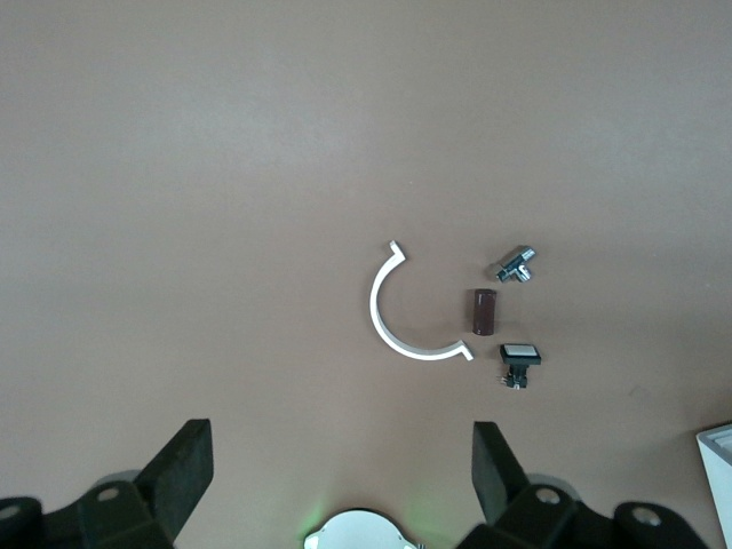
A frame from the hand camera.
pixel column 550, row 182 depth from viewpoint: 58.5 centimetres
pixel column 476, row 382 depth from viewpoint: 65.4 centimetres
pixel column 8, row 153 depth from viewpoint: 63.3 centimetres
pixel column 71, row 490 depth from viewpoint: 75.1 centimetres
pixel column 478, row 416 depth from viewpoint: 66.6 centimetres
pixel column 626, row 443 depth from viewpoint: 65.8 centimetres
